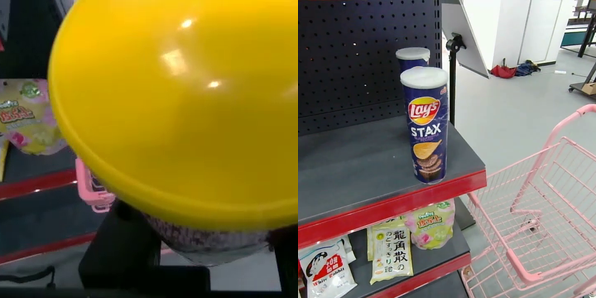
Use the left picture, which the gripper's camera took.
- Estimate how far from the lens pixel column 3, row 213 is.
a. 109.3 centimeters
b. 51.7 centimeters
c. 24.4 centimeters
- a. 109.3 centimeters
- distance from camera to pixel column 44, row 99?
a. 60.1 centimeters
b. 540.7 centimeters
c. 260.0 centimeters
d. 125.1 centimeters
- a. 60.1 centimeters
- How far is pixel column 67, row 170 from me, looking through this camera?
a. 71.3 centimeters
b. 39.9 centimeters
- a. 71.3 centimeters
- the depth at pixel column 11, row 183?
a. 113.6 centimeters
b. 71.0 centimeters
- b. 71.0 centimeters
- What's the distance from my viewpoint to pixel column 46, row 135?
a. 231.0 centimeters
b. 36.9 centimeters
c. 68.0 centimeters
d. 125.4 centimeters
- c. 68.0 centimeters
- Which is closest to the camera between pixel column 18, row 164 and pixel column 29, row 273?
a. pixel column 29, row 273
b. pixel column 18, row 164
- b. pixel column 18, row 164
